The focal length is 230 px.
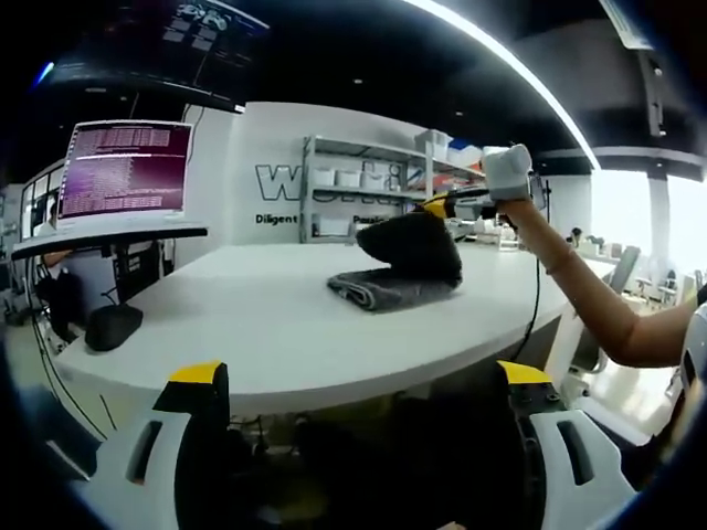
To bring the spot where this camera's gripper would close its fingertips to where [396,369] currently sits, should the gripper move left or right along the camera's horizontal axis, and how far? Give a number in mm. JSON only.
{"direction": "right", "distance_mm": 35}

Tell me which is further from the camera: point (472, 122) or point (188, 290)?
point (472, 122)

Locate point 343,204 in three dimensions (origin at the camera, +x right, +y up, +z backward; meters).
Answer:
(-0.211, 0.801, -3.083)

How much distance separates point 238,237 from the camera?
2.616 m

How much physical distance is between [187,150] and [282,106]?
2.881 metres

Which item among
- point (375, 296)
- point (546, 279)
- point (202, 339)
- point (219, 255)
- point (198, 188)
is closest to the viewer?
point (202, 339)

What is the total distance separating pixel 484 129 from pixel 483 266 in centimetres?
391.1

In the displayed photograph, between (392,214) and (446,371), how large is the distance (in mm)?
3330

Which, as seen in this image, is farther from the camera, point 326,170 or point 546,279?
point 326,170

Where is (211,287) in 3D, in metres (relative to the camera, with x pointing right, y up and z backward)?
(-0.280, -0.044, -0.382)

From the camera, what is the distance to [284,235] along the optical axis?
2.859 metres

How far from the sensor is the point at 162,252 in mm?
1873

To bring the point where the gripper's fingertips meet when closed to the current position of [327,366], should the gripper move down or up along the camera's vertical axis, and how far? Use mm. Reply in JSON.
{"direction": "down", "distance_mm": 37}

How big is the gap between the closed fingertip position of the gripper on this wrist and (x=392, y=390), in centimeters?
8.9

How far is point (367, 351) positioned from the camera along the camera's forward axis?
21.6 cm

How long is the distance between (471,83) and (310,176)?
238.7cm

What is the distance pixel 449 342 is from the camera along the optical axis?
229mm

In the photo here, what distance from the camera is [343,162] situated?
2.982m

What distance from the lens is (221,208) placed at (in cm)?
232.3

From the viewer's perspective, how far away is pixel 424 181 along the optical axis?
3406 millimetres

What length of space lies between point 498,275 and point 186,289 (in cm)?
76.1

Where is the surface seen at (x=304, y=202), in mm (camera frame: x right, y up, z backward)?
(-666, 756, -2750)

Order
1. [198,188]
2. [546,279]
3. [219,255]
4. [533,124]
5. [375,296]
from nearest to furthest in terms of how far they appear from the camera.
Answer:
[375,296], [546,279], [219,255], [198,188], [533,124]

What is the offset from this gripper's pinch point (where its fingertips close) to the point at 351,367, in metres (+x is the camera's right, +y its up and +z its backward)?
(-0.003, -0.038, -0.064)

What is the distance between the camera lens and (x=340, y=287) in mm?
394

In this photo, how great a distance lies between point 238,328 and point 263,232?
9.044ft

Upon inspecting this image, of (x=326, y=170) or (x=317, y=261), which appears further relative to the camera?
(x=326, y=170)
